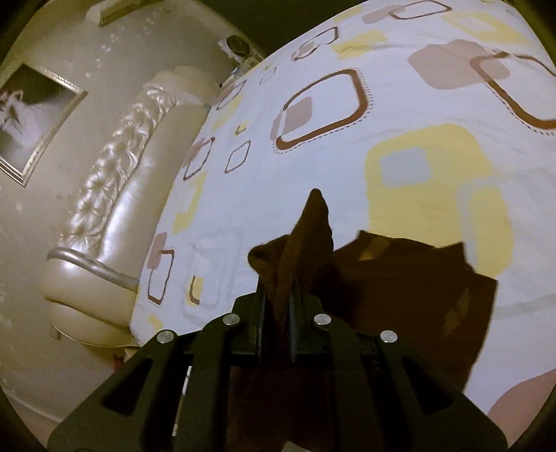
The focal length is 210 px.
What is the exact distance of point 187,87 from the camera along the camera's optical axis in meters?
1.176

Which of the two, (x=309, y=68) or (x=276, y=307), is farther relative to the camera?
(x=309, y=68)

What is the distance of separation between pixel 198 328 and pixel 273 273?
0.369m

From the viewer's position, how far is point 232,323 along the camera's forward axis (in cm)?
7.3

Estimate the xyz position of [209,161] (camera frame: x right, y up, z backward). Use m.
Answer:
(-0.257, 0.234, -0.758)

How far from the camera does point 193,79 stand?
1219 mm

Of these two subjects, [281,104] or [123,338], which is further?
[123,338]

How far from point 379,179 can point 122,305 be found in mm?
1059

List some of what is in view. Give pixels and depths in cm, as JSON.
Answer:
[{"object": "sheet", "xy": [313, 174], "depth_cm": 32.7}, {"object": "cream tufted headboard", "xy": [115, 195], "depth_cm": 84.5}, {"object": "brown cloth", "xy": [400, 289], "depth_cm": 15.9}]

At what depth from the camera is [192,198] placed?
0.714 m

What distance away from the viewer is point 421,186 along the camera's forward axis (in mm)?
194

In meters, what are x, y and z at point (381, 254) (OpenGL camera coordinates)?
(0.104, -0.032, -0.194)

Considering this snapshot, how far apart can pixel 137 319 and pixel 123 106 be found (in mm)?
1416

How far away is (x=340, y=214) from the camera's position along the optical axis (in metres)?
0.261

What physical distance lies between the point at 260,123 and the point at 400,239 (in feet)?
1.709

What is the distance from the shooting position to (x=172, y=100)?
3.713ft

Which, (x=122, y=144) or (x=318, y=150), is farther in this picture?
(x=122, y=144)

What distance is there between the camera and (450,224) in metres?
0.158
